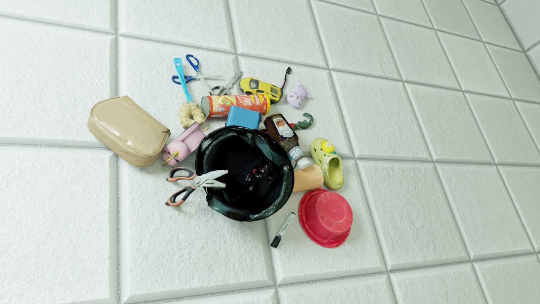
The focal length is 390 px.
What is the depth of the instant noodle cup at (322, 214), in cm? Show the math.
Edge pixels: (324, 188), (324, 246)
Actual size across the line of sight ≈ 17.9 cm
Apparent size = 246 − 188 = 58 px
Distance from the camera = focal length × actual size / apparent size = 390 × 17.9 / 58 = 120.4 cm
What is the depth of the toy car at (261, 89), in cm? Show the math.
Edge pixels: (239, 82), (281, 98)
Actual size across the line of sight ≈ 15.3 cm
Apparent size = √((281 − 239)² + (98 − 82)²) = 45 px
Distance from the camera = focal length × actual size / apparent size = 390 × 15.3 / 45 = 132.6 cm
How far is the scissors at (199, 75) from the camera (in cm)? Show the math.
Edge pixels: (186, 55), (222, 78)
Actual size across the line of sight ≈ 13.8 cm
Apparent size = √((222 − 186)² + (78 − 55)²) = 43 px
Distance from the camera = focal length × actual size / apparent size = 390 × 13.8 / 43 = 125.2 cm
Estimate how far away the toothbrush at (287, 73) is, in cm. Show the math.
Edge pixels: (290, 68), (278, 100)
Actual size across the line of sight ≈ 12.5 cm
Apparent size = √((290 − 278)² + (100 − 68)²) = 34 px
Distance from the camera = focal length × actual size / apparent size = 390 × 12.5 / 34 = 143.4 cm
